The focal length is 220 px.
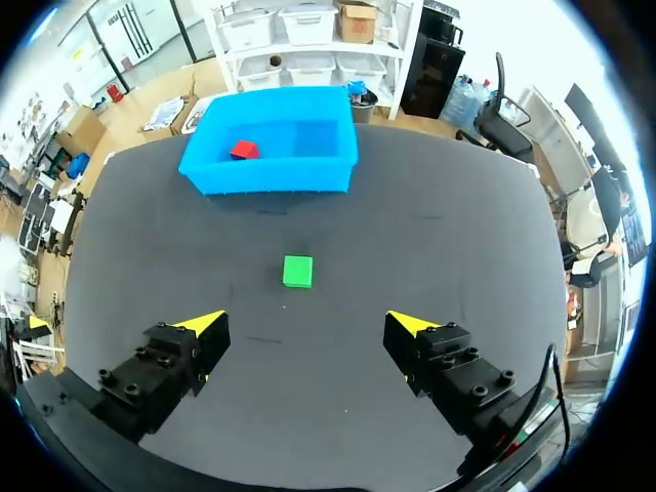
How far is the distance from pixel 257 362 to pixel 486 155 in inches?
20.94

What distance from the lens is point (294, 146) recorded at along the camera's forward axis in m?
0.317

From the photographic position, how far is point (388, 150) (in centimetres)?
31.4

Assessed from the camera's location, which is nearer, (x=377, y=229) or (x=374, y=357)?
(x=374, y=357)

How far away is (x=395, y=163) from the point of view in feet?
0.999

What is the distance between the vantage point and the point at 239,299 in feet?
0.790

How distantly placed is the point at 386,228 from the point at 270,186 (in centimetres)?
16.1

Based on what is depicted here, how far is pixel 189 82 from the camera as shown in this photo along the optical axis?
1304mm

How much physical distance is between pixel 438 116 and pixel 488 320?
67.79 inches

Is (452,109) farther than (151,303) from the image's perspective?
Yes

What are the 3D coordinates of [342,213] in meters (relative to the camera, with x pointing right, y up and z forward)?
(0.034, 0.033, 0.276)

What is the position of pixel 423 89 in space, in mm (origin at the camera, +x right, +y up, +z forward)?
(766, 1068, 1128)

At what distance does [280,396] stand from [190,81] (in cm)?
221.9

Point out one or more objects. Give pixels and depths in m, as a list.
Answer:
- green cube (298, 271): 0.223 m
- red cube (243, 151): 0.279 m
- blue plastic box (278, 177): 0.257 m

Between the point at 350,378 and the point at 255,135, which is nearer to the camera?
the point at 350,378

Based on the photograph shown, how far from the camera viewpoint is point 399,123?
4.339 feet

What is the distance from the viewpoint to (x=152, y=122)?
1.081 metres

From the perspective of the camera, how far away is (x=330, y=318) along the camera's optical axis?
23.2 centimetres
